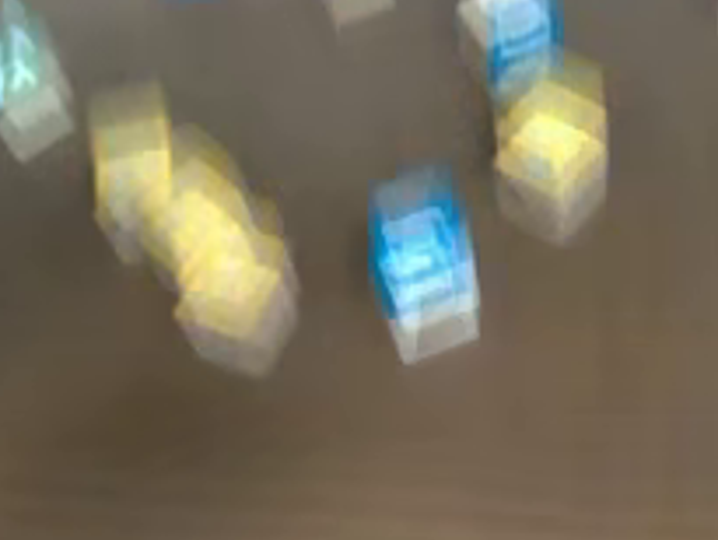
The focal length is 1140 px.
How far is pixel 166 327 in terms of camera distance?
436 millimetres

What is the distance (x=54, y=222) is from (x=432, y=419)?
0.618 feet

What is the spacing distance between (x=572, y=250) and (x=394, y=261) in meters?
0.071

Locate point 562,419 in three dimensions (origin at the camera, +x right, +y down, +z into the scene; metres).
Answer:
(0.068, 0.050, 0.385)

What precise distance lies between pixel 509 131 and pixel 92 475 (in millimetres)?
195

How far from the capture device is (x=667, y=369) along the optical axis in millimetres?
388

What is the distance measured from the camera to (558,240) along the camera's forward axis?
1.394 feet

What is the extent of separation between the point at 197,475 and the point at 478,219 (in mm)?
142

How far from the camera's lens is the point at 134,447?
0.410 metres

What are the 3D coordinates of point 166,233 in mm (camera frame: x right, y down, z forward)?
(-73, -14, 427)

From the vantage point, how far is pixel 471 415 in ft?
1.288

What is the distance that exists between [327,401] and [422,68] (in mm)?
160

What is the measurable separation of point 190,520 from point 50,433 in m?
0.068

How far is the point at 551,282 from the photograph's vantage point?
415 mm

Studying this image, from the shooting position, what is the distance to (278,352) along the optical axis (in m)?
0.420

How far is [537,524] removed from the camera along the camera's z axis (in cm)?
36.7

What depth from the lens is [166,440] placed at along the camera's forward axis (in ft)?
1.343

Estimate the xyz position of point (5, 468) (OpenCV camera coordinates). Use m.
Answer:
(-0.130, 0.073, 0.415)
